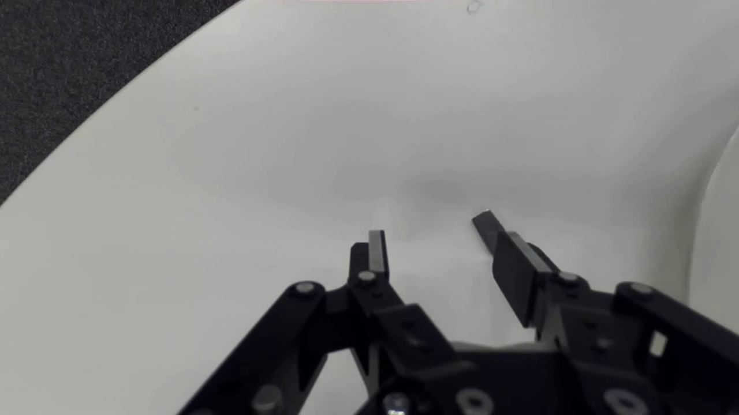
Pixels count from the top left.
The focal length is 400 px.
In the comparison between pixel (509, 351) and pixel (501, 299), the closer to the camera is pixel (509, 351).
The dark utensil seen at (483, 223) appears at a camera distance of 7.0 in.
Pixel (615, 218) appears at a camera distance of 6.8 in.
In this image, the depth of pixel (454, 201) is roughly 7.2 in.
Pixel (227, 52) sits 8.0 in from the camera.
